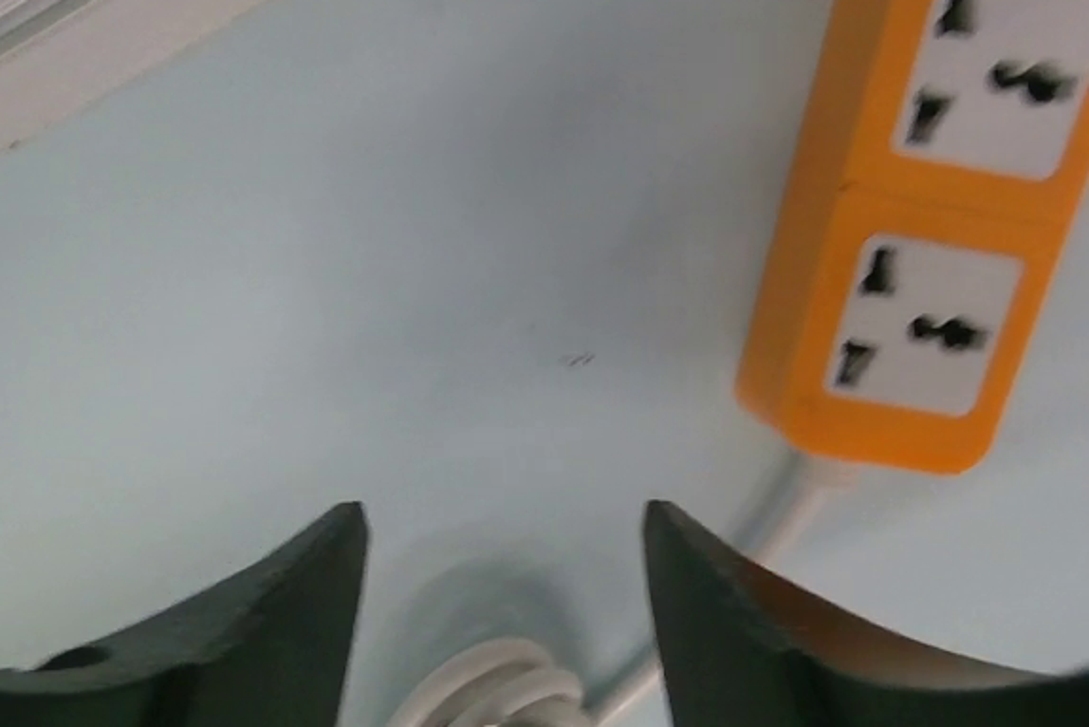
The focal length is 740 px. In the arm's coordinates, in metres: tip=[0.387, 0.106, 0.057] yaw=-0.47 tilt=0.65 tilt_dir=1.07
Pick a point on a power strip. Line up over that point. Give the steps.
Power strip: at (957, 114)
Spot straight below the gripper: (500, 459)
Offset right in the picture ≈ 0.092 m
Offset up in the picture ≈ 0.078 m
Picture right, in the arm's axes = (cos(yaw), sin(yaw)) = (cos(-0.47), sin(-0.47)) = (0.892, -0.453)
Picture up, in the arm's axes = (-sin(yaw), cos(yaw)) = (0.453, 0.892)
Move = offset right * picture right + offset up * picture up = 0.092 * (0.892, -0.453) + 0.078 * (0.453, 0.892) = (0.117, 0.028) m
New position = tip + move = (0.387, 0.106) + (0.117, 0.028) = (0.504, 0.134) m
Length of the move = sqrt(0.117^2 + 0.028^2) = 0.120 m
Lined up already (within 0.02 m)? 0.120 >= 0.02, so no
